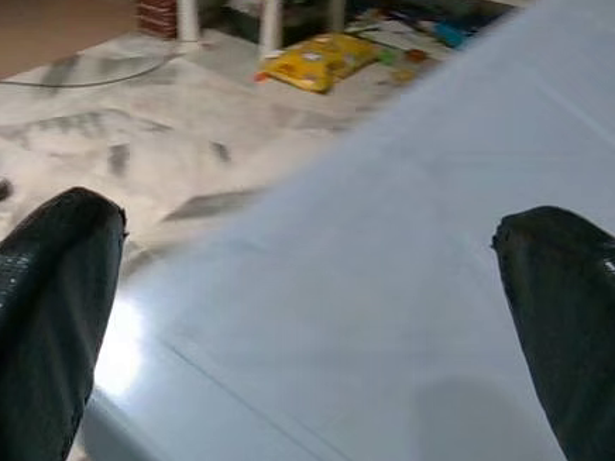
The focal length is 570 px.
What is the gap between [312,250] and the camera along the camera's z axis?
215 mm

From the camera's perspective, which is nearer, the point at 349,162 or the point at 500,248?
the point at 500,248

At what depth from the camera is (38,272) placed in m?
0.067

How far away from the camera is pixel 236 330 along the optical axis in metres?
0.183

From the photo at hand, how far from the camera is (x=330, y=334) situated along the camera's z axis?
0.606 ft

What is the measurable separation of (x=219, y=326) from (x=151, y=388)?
3.0cm

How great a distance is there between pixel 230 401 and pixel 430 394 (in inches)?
2.29

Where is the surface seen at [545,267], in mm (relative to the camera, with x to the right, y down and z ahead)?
(35, 5, 88)

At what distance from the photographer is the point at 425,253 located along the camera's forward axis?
21.9cm

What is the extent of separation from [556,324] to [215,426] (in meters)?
0.102

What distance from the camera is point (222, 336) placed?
0.593 feet

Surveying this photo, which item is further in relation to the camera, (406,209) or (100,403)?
(406,209)

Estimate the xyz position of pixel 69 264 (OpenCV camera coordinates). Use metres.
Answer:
(-0.032, 0.005, 0.074)

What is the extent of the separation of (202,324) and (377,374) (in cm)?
5.7

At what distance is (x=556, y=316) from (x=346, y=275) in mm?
122

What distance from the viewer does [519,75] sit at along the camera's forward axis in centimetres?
35.7

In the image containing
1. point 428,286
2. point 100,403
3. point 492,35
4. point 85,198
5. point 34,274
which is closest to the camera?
point 34,274

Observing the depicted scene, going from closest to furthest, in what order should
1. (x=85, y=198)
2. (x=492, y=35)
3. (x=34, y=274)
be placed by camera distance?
1. (x=34, y=274)
2. (x=85, y=198)
3. (x=492, y=35)

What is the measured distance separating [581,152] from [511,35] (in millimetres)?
158

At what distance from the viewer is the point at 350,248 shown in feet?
0.714

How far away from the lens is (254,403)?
16.4 centimetres

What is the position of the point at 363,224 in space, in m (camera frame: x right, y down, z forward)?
(0.022, -0.002, 0.229)

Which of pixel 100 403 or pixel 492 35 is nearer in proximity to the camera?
pixel 100 403
